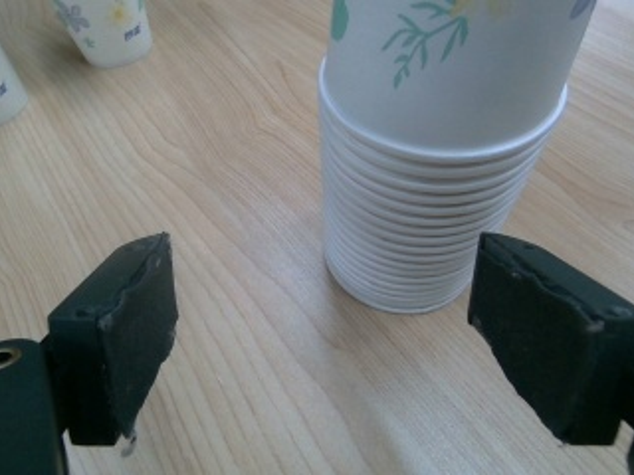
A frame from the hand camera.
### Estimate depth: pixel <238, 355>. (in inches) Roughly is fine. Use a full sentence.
Seen from the camera, pixel <238, 355> lies at a depth of 7 inches.

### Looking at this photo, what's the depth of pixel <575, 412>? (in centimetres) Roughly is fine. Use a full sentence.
Pixel <575, 412> has a depth from the camera of 7 centimetres.

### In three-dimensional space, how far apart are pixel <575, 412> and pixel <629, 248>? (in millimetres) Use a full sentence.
The actual distance between pixel <575, 412> and pixel <629, 248> is close to 172 millimetres.

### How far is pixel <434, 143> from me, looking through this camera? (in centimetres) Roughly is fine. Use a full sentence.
Pixel <434, 143> sits 11 centimetres from the camera.

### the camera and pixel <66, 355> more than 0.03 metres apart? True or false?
True.

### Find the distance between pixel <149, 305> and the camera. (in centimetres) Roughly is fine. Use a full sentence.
The depth of pixel <149, 305> is 8 centimetres.

